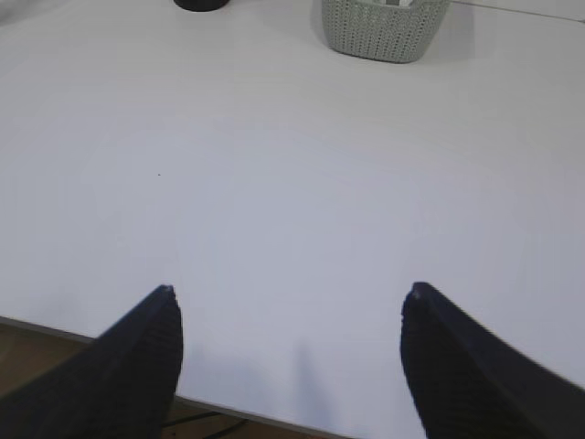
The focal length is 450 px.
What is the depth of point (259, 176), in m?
0.428
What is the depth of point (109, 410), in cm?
7.5
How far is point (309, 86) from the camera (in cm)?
51.5
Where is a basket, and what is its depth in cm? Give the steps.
Position in the image: (372, 29)
Endpoints: (324, 31), (436, 31)
Size in the image = 436 - 324 = 112 px
True size ≈ 12.9 cm
Depth = focal length · true size / size in the image = 450 · 12.9 / 112 = 51.8 cm
